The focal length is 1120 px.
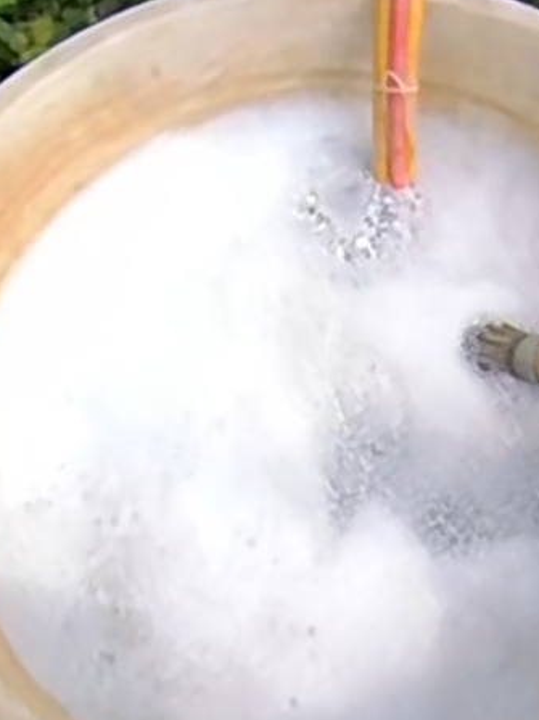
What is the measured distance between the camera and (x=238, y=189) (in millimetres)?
1137

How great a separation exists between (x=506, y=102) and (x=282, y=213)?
25.4 cm

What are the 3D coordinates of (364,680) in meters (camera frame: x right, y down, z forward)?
(0.075, 0.246, 0.902)

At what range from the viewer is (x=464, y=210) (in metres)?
1.11

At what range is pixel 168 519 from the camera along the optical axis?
976 mm

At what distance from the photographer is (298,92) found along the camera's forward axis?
1176mm

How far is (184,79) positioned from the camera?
1.13m

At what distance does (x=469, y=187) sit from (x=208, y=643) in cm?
50.4

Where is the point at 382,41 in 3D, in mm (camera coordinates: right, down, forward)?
(108, -308, 1055)

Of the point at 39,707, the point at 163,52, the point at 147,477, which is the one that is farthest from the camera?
the point at 163,52

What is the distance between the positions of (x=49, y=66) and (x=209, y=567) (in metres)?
0.48

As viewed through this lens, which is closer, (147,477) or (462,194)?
(147,477)

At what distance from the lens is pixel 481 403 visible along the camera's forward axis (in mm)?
1013

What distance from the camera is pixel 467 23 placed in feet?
3.52

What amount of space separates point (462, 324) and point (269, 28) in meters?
0.36

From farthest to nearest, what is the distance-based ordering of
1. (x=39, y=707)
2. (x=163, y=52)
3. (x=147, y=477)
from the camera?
1. (x=163, y=52)
2. (x=147, y=477)
3. (x=39, y=707)

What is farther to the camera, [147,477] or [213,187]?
[213,187]

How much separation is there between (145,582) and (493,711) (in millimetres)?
295

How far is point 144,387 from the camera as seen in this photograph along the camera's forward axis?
1033mm

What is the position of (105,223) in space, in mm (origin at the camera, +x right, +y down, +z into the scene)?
(-161, -136, 1116)

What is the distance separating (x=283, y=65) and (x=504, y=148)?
9.70 inches

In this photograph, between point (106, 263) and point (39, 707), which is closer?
point (39, 707)

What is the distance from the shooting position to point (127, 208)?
1.12 m
